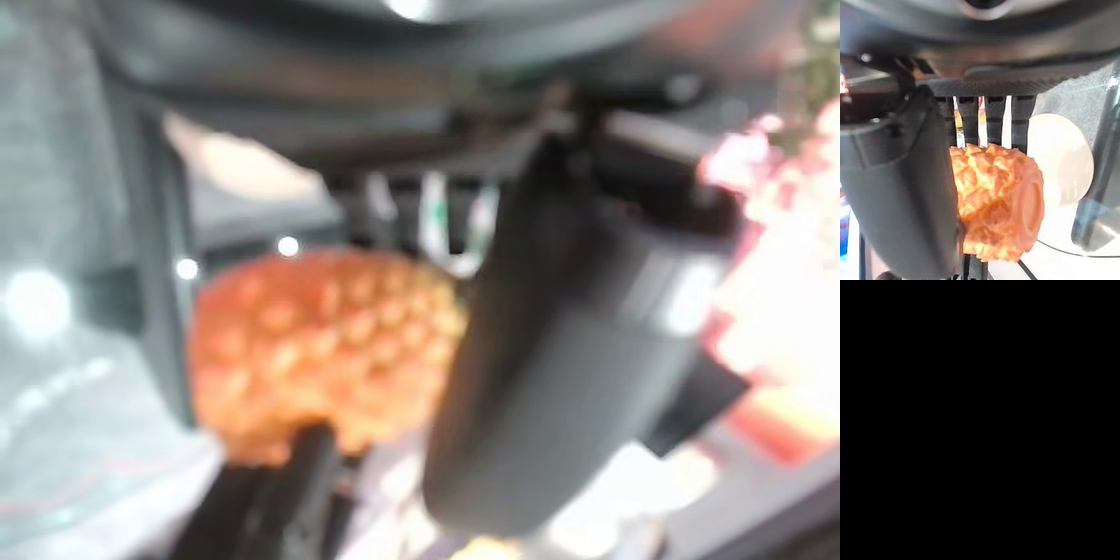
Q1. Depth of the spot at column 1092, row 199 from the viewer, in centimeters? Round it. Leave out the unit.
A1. 32

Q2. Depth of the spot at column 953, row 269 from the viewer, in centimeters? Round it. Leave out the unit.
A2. 8

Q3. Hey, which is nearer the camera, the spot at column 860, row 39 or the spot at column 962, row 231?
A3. spot at column 860, row 39

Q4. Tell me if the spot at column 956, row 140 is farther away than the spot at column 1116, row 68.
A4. no

